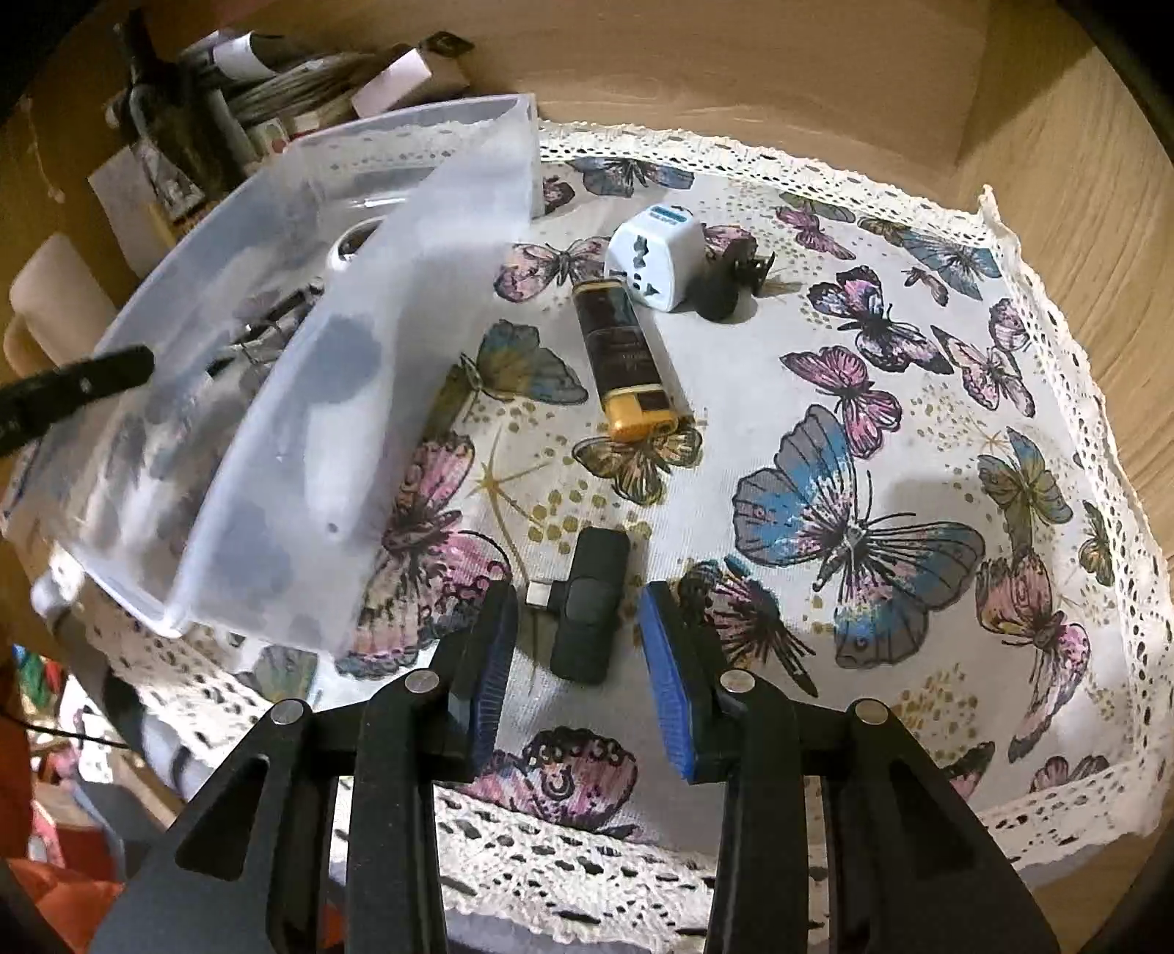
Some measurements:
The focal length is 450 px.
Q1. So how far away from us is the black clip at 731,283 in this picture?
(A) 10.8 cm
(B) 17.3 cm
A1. (B)

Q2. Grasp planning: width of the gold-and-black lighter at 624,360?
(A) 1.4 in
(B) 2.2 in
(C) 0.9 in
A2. (C)

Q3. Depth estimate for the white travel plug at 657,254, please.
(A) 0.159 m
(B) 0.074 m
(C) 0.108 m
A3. (A)

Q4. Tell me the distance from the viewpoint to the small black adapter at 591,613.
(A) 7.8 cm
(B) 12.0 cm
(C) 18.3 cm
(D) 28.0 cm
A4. (B)

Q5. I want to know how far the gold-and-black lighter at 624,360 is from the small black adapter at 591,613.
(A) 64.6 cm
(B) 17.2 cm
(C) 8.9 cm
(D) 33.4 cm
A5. (C)

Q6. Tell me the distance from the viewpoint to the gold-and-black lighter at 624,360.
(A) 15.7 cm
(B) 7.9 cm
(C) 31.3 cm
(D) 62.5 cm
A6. (A)

